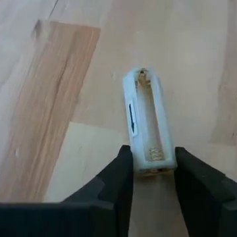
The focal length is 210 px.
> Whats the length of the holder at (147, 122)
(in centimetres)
~5.5 centimeters
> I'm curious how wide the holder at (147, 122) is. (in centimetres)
~2.0 centimeters
